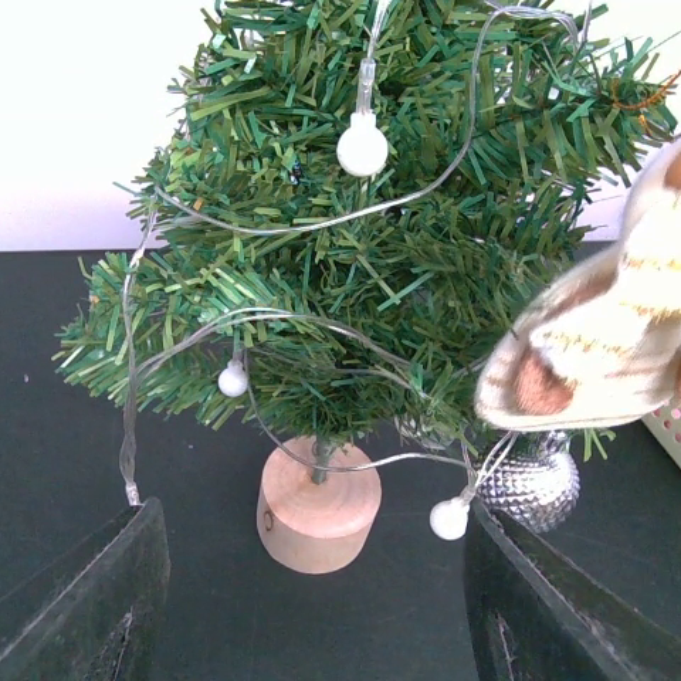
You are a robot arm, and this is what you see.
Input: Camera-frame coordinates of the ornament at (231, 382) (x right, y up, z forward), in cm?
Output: [-4.0, -1.8, 27.2]
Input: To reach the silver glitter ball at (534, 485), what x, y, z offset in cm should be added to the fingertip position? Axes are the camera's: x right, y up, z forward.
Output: [9.3, -2.7, 14.1]
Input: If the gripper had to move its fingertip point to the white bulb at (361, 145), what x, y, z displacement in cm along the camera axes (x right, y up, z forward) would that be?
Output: [1.3, 9.2, 6.7]
